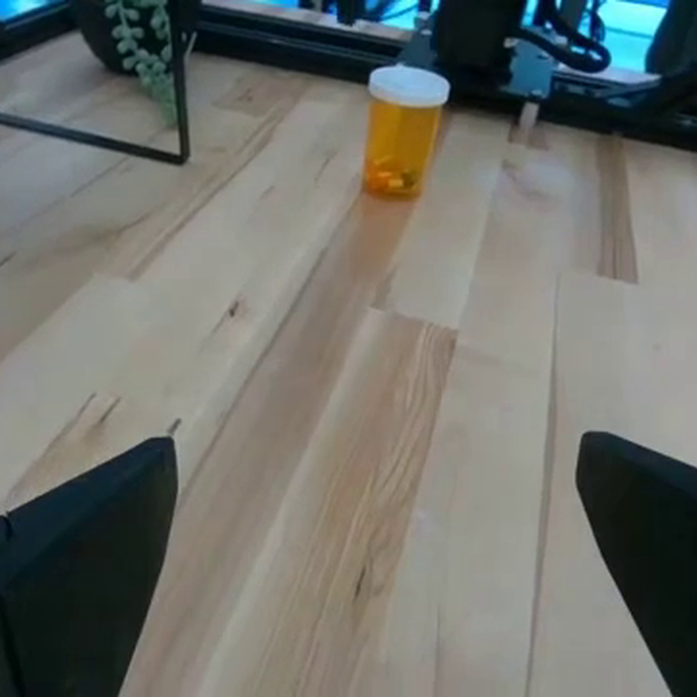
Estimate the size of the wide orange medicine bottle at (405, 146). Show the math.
True size ≈ 7.2 cm
Edge pixels: (403, 197), (409, 69)
Size in the image = √((409 − 403)² + (197 − 69)²) = 128 px
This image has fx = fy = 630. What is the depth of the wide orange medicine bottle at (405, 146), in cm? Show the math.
Depth = focal length × true size ÷ size in the image = 630 × 7.2 ÷ 128 = 35.4 cm
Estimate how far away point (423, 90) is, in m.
0.349
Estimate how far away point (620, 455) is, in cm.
9.4
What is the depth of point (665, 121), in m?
0.480
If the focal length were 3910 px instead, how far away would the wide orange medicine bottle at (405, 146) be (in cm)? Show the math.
Depth = focal length × true size ÷ size in the image = 3910 × 7.2 ÷ 128 = 219.9 cm
